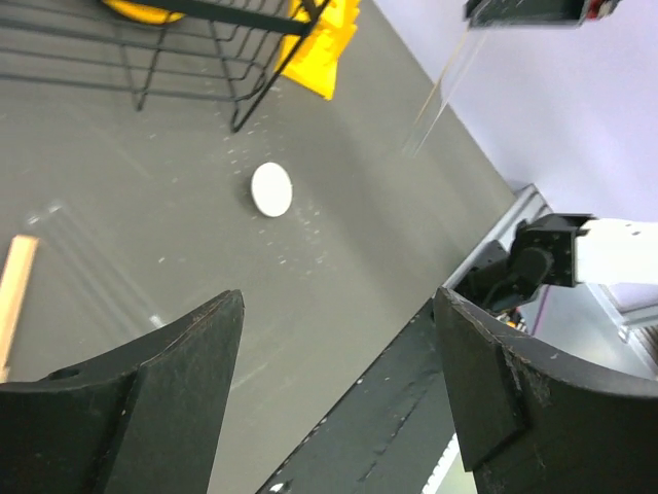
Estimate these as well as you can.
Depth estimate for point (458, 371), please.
11.8 centimeters
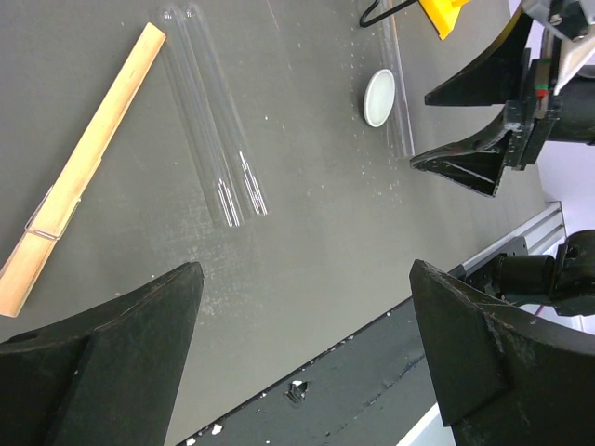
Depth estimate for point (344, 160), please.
32.8 centimeters
